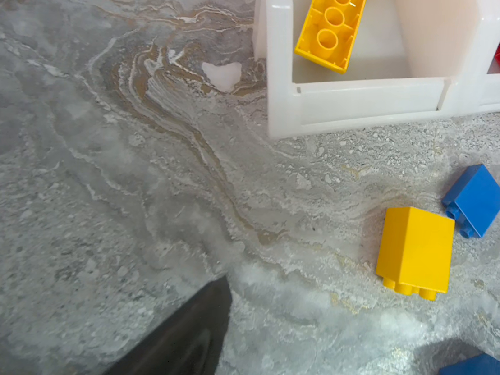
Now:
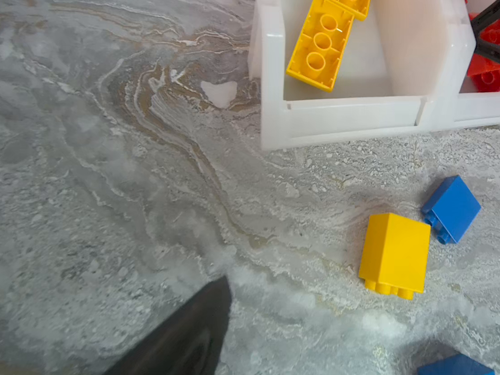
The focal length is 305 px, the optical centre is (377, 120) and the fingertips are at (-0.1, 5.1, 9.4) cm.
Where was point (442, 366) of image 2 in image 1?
[464, 366]
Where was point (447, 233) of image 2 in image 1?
[471, 227]
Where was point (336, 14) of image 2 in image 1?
out of view
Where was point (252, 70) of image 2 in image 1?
[257, 50]
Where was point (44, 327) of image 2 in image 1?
[39, 332]
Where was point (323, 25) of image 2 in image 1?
out of view
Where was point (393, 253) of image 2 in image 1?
[415, 250]
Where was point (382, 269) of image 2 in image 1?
[403, 269]
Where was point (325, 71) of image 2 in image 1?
[338, 50]
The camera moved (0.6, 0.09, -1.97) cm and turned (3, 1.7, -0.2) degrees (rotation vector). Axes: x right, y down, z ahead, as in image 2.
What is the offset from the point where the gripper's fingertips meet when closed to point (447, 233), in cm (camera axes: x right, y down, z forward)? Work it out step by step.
Same point in image 1: (471, 227)
Lens distortion: small
With the camera's turn undone = (471, 227) rotated by (-3, -1.7, 0.2) degrees = (463, 245)
Parallax in x = 463 - 447 = 16 px
Pixels from centre = 463 - 377 = 86 px
Depth = (focal length × move right - pixels from centre × move ahead) / parallax = (305 × 0.6 - 86 × (-1.97)) / 16 = (183 - (-169.42)) / 16 = 352.42 / 16 = 22.0 cm
Right of the camera ≈ 5.1 cm
Down from the camera ≈ 7.7 cm
From the fingertips = (right, down, depth) - fingertips = (5.1, 7.7, 22.0) - (-0.1, 5.1, 9.4) = (5.2, 2.6, 12.6) cm
Is that point where the fingertips would close? no
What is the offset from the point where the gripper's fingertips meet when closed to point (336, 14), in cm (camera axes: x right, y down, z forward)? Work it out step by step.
Same point in image 1: out of view, so can't triangulate
Depth ≈ 22.8 cm
Right of the camera ≈ -3.1 cm
Down from the camera ≈ -7.4 cm
From the fingertips = (right, down, depth) - fingertips = (-3.1, -7.4, 22.8) - (-0.1, 5.1, 9.4) = (-3.0, -12.5, 13.4) cm
Is that point where the fingertips would close? no
